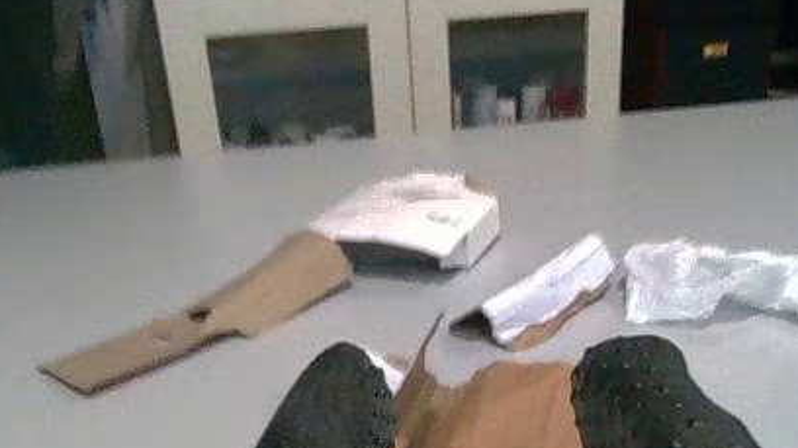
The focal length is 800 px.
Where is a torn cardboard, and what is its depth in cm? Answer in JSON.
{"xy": [304, 270], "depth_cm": 43.2}
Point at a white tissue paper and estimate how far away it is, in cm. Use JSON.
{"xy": [681, 280], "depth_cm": 38.6}
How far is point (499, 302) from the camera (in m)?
0.370
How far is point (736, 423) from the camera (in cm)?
7.8
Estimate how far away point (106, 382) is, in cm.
35.4
